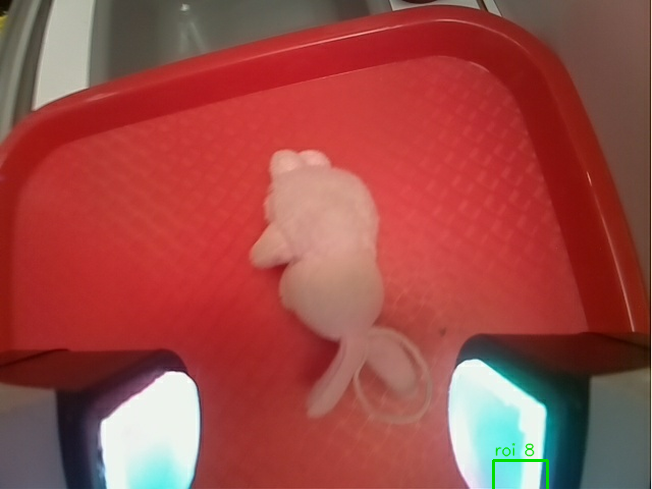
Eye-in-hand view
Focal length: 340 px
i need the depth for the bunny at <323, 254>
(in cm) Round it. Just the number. 11
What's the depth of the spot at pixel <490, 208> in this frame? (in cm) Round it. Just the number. 15
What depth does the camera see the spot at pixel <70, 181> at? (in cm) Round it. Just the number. 17
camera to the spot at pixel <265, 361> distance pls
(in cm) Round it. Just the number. 14
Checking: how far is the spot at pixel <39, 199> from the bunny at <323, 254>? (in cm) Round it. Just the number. 17
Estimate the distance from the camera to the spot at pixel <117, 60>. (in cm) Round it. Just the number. 20
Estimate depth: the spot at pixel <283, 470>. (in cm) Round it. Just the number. 13
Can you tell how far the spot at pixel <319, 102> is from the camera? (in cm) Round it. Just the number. 17
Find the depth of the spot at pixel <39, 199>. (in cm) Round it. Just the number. 17
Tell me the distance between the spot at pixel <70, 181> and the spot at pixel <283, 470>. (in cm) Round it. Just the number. 18
